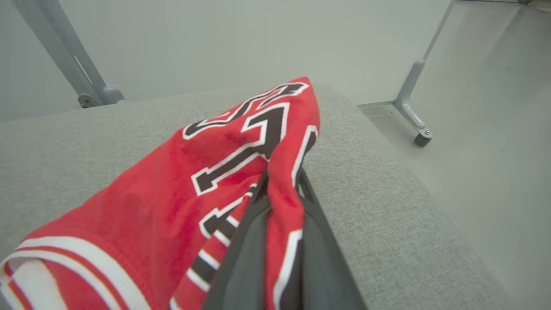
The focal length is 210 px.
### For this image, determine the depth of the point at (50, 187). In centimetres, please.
18

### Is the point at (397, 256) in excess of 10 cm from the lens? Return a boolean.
true

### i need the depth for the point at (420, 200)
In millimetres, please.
207

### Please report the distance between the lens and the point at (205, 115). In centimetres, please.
26

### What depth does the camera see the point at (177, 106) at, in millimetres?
272

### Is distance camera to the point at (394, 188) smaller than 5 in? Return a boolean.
false

